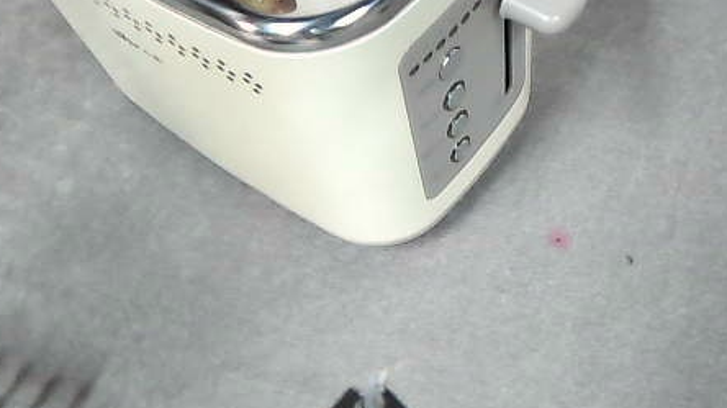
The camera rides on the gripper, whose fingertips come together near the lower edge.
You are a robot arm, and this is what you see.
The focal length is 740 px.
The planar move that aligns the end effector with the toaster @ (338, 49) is 1.5 cm to the left and 4.8 cm up.
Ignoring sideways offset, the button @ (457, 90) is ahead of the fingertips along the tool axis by 20.7 cm.
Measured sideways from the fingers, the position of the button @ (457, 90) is 3.3 cm to the right.
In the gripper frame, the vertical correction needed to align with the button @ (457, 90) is 2.5 cm up.
